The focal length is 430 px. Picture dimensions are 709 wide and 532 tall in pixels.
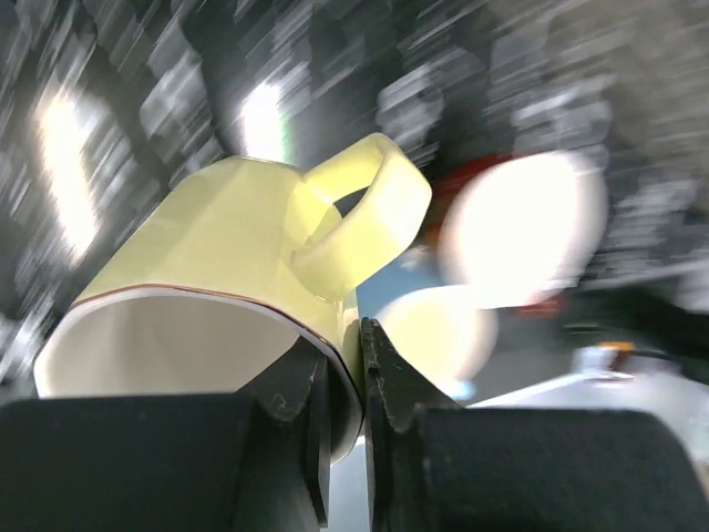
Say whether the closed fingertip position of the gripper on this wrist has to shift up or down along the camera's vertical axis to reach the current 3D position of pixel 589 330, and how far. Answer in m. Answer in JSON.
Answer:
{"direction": "down", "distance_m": 0.055}

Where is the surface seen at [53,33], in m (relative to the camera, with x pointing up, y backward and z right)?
(0.136, -0.246, -0.174)

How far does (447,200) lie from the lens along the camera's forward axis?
30.8 centimetres

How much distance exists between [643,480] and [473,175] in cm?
29.3

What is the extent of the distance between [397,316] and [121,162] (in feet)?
0.68

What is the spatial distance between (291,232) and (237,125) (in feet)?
0.68

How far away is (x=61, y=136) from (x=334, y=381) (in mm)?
256

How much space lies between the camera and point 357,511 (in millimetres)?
467

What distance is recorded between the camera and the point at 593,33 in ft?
1.30

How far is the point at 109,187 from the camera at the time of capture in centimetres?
28.1

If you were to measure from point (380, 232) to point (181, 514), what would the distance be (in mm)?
79

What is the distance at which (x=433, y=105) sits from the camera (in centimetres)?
35.5

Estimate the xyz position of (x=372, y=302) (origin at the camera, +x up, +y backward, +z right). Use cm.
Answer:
(-2.1, -27.9, 1.1)

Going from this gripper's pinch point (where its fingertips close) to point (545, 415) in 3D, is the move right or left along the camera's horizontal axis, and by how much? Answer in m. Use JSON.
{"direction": "right", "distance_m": 0.017}

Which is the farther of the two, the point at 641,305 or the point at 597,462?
the point at 641,305

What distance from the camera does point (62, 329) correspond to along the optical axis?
4.07 inches

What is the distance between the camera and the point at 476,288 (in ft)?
1.08

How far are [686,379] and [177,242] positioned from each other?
0.50 metres

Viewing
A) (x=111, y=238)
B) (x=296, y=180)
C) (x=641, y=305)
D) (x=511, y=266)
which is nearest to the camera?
(x=296, y=180)

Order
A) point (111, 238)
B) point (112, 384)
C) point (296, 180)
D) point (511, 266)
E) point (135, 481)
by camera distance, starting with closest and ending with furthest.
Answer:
point (135, 481)
point (112, 384)
point (296, 180)
point (111, 238)
point (511, 266)

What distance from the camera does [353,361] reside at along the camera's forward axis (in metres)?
0.11

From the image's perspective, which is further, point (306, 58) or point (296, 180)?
point (306, 58)

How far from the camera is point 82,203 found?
0.28 m

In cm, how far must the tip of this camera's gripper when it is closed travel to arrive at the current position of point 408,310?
14.4

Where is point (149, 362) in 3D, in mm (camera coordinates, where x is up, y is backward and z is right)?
(-31, -142, -69)

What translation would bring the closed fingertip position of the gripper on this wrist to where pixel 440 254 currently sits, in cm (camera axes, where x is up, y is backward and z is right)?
(3.0, -15.5, 6.1)

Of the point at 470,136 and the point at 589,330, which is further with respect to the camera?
the point at 589,330
